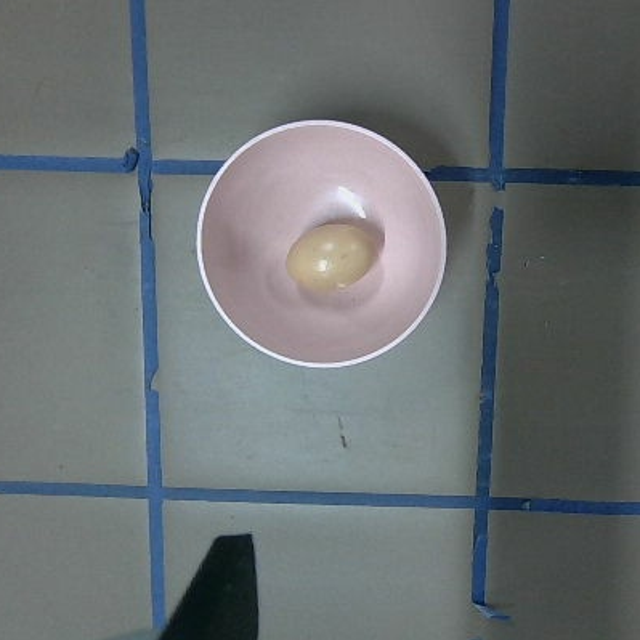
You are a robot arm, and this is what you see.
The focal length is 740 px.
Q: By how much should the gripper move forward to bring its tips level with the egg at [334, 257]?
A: 12.4 in from the fingertips.
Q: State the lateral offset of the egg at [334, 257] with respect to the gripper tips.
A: Around 2.6 in to the left.
